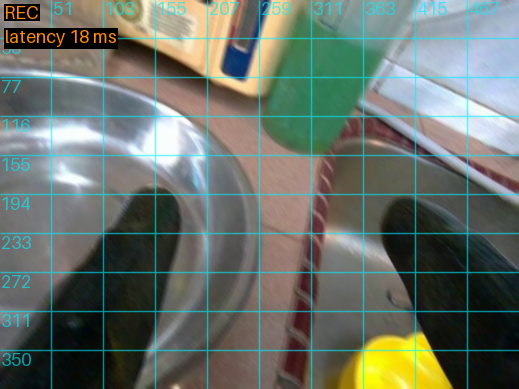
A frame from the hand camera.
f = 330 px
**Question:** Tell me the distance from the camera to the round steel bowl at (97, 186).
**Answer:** ~160 mm

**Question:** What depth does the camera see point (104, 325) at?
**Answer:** ~57 mm

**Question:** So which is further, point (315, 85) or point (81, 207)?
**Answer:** point (315, 85)

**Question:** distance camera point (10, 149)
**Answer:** ~152 mm

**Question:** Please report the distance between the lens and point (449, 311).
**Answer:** ~72 mm

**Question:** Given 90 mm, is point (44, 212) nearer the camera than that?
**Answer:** no

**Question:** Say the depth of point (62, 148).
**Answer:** ~160 mm

